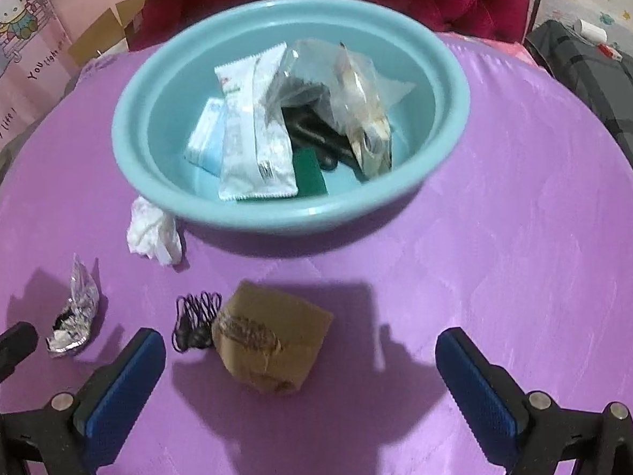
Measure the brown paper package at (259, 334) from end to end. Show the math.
True size ~ 6.9 cm
Endpoints: (217, 315), (315, 360)
Size in the image = sqrt((315 - 217)**2 + (360 - 315)**2) = 108 px
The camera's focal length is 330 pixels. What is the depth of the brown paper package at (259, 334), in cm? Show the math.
Distance = focal length * true size / size in the image = 330 * 6.9 / 108 = 21.1 cm
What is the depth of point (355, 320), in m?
0.224
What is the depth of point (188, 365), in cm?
21.9
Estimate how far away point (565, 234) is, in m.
0.225
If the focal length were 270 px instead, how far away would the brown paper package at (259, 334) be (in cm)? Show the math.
Distance = focal length * true size / size in the image = 270 * 6.9 / 108 = 17.2 cm
